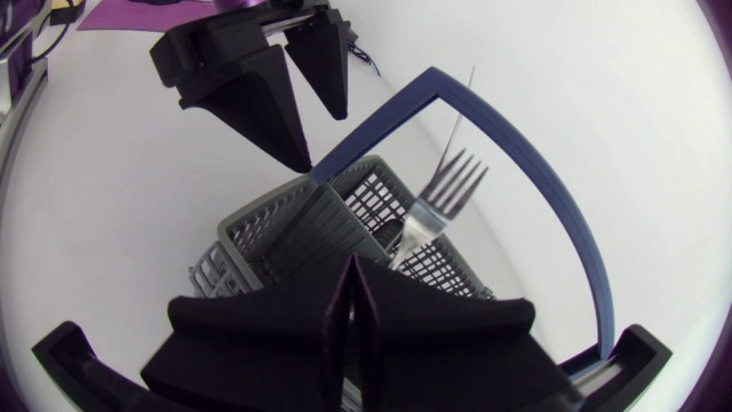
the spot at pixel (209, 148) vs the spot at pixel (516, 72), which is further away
The spot at pixel (516, 72).
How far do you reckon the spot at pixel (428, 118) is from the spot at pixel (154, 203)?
Approximately 742 millimetres.
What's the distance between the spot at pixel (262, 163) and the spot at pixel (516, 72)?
Approximately 674 millimetres.
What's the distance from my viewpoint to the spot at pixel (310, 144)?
Approximately 371 millimetres.
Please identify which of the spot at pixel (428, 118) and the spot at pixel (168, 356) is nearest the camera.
The spot at pixel (168, 356).
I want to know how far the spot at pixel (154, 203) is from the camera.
Approximately 181 millimetres.
